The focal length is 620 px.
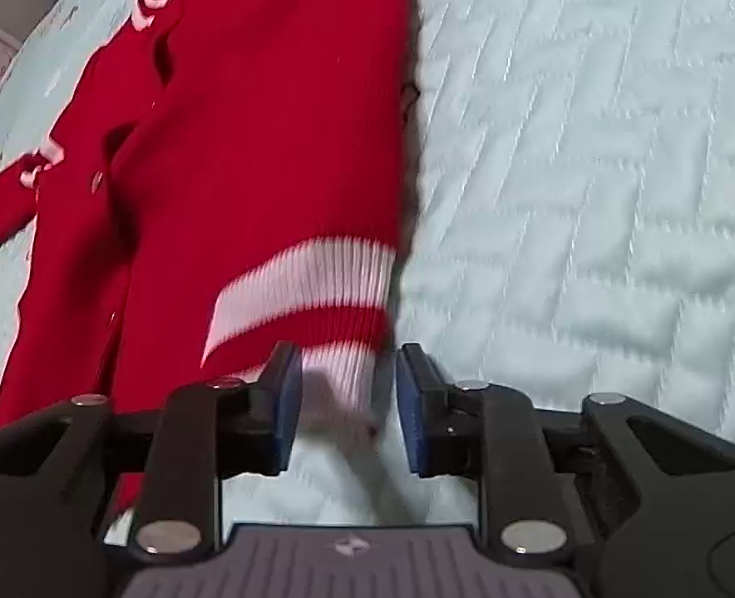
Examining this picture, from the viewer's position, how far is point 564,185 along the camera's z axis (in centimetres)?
15.9

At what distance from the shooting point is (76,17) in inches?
38.56

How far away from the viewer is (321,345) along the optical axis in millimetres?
183

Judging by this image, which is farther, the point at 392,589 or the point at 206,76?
the point at 206,76

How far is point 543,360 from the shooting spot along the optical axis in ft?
0.48

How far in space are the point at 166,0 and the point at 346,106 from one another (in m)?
0.38

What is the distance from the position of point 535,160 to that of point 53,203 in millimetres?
425

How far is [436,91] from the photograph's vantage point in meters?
0.21

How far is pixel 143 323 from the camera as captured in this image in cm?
27.8

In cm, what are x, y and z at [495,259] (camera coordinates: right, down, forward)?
(3.5, -1.1, 16.8)

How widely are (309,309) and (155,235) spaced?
0.495 feet

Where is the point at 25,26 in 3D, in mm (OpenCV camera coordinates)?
(-1546, -1172, 2283)

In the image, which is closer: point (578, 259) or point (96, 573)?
point (96, 573)

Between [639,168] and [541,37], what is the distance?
6.6cm

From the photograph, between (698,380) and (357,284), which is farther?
(357,284)

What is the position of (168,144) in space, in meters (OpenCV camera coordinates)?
(-0.108, -0.082, 0.318)

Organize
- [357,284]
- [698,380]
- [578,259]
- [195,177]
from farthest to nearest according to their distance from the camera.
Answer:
[195,177] > [357,284] > [578,259] > [698,380]

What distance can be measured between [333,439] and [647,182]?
0.10 m

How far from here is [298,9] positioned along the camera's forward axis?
0.29 metres

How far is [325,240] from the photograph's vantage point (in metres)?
0.19

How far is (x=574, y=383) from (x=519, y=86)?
98 mm

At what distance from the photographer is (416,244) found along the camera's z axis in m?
0.19

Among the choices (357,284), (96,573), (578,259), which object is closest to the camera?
(96,573)
